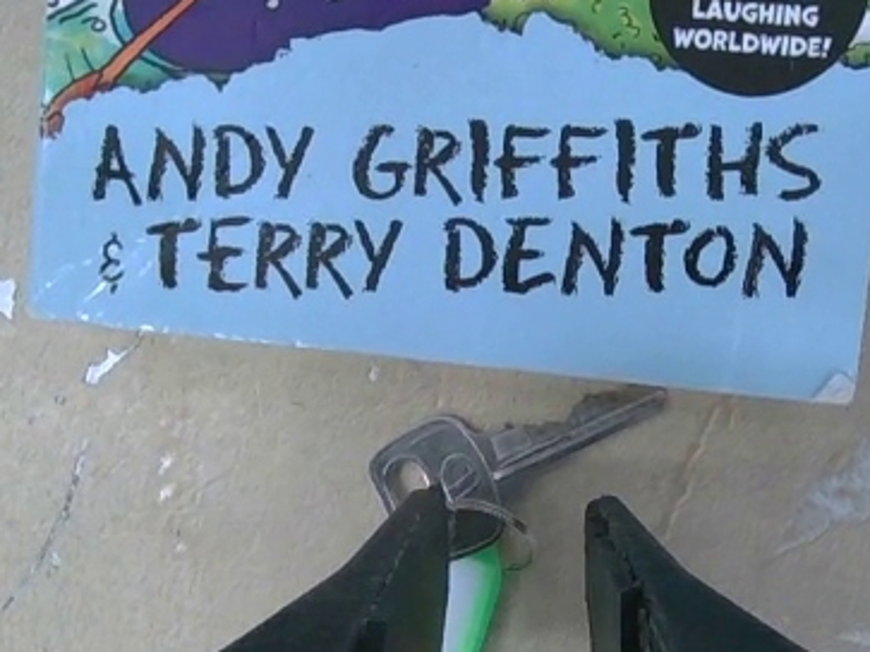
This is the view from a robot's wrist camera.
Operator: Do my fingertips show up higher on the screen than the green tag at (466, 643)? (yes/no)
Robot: yes
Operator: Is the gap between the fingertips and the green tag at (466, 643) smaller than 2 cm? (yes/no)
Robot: no
